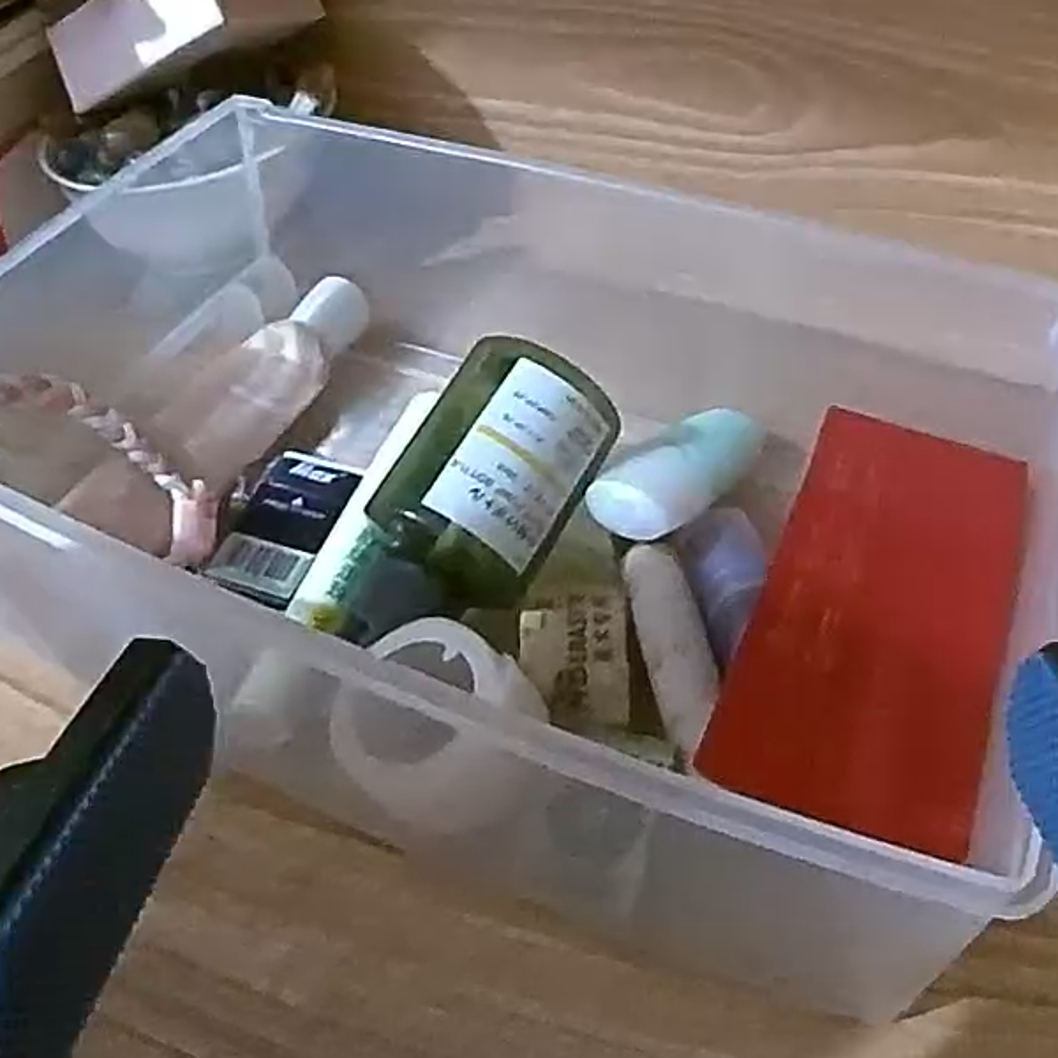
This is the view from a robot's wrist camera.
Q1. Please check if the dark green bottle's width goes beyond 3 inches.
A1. No

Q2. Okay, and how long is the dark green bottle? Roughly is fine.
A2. About 2 inches

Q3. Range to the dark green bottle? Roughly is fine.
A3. About 9 inches

